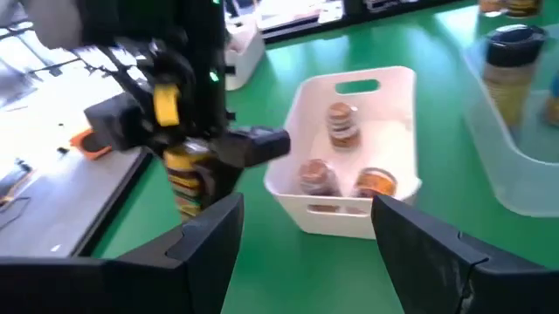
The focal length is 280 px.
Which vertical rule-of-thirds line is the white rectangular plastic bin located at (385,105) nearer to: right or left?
right
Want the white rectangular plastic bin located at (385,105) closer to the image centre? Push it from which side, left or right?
right
